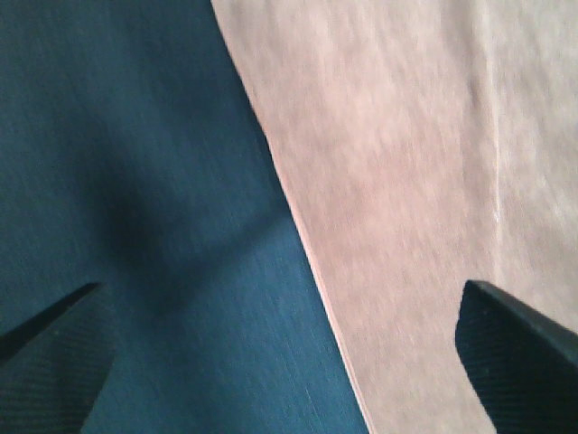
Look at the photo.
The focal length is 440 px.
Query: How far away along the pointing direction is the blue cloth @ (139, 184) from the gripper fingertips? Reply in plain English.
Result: About 152 mm, forward only.
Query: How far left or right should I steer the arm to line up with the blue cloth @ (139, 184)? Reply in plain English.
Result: Something like 86 mm left.
